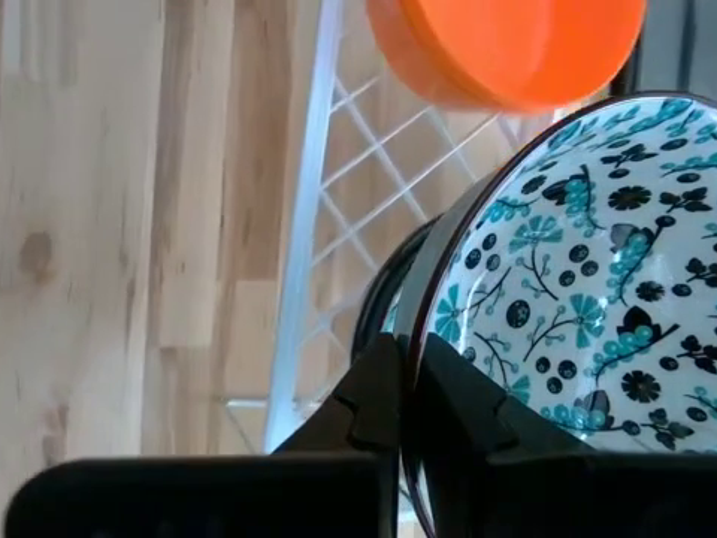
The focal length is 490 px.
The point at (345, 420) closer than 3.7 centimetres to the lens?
no

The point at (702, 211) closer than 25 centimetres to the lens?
yes

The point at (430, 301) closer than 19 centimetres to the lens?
yes

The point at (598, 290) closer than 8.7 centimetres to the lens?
no

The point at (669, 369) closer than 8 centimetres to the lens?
no

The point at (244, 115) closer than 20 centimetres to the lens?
no

